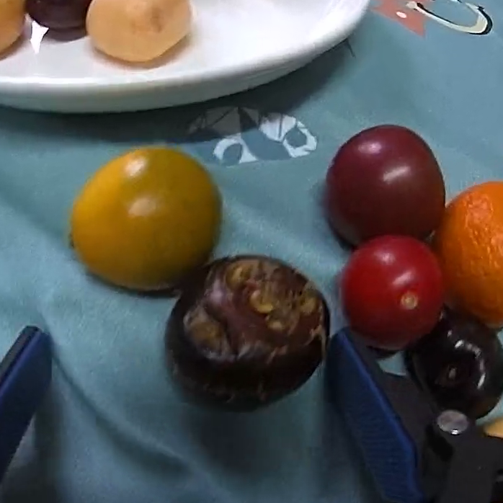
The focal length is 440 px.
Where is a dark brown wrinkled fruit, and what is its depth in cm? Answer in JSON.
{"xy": [246, 331], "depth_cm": 10.0}
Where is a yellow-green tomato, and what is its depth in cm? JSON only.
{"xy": [147, 216], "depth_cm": 10.8}
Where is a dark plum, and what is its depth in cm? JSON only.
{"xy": [459, 367], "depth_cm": 9.6}
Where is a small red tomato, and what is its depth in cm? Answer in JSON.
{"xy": [393, 289], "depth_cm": 10.0}
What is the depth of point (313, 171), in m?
0.157
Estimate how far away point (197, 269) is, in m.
0.116
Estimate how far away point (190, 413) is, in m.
0.108
